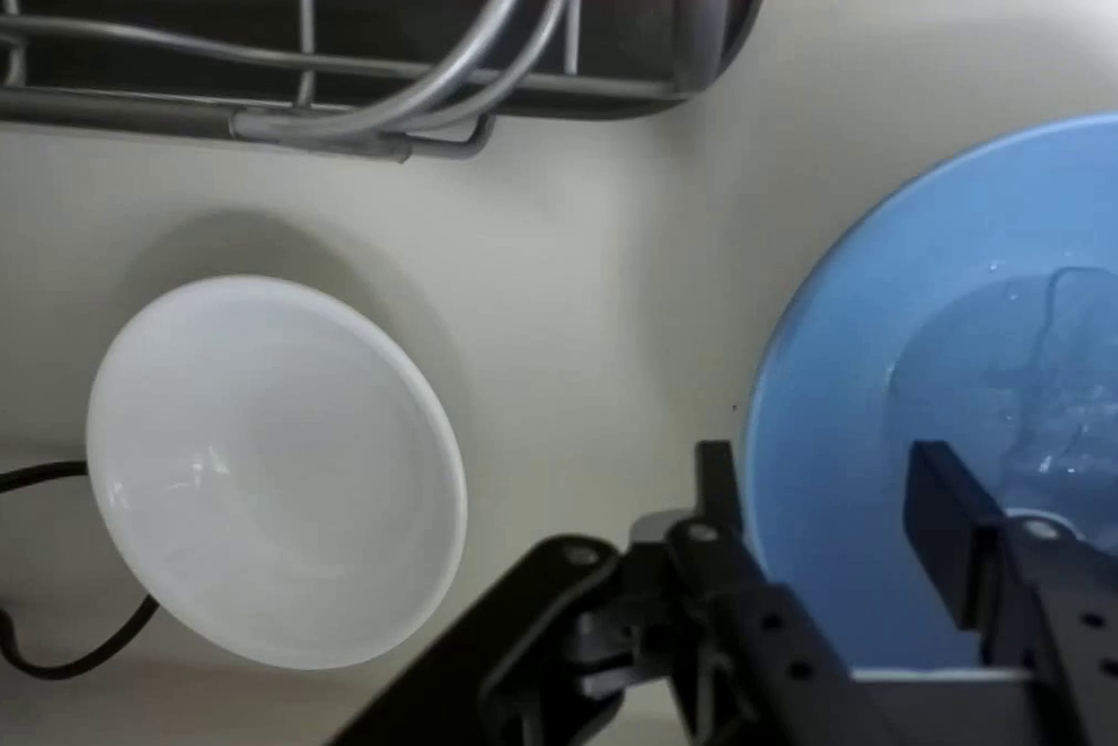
Query: What's nearer the camera in this picture, the blue bowl at pixel x=847, y=364 or the counter at pixel x=583, y=332?
Result: blue bowl
Query: The white bowl at pixel x=275, y=475 less wide than 60 mm?
Result: No
Query: Let me know the depth of the white bowl at pixel x=275, y=475. Give it in millimetres. Digits only.
Result: 299
